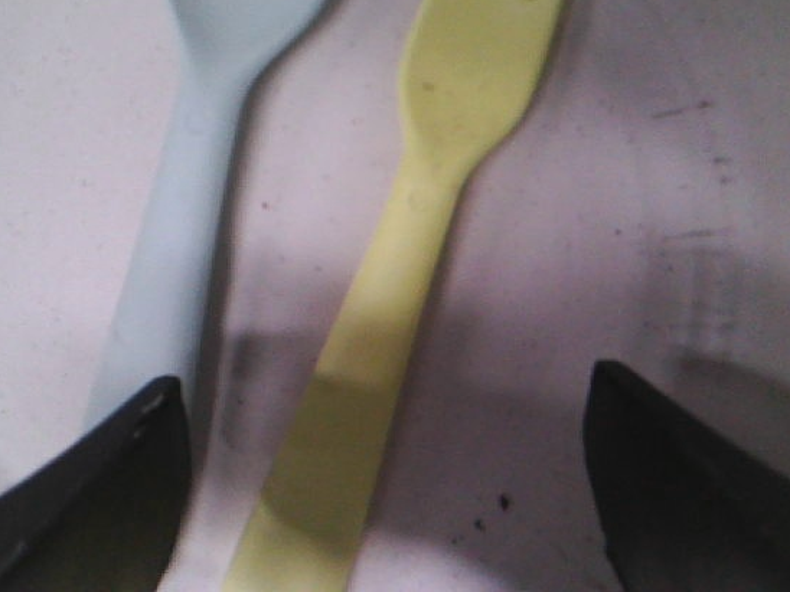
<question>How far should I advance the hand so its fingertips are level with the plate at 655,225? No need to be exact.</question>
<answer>3 cm ahead.</answer>
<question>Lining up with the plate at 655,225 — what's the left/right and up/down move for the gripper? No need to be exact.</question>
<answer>That's 5 cm to the right and 2 cm up.</answer>
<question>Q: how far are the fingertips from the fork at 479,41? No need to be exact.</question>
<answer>Approximately 7 cm.</answer>
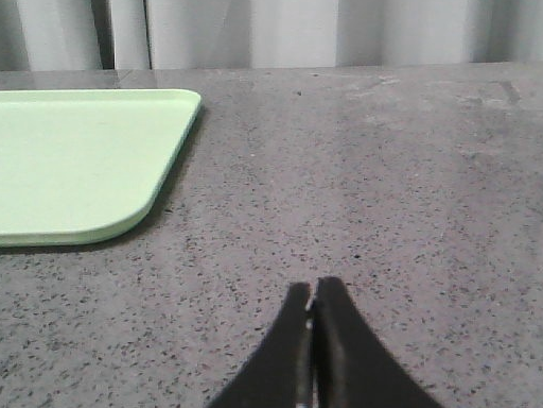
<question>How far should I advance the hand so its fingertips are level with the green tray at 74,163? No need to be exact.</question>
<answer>27 cm ahead.</answer>
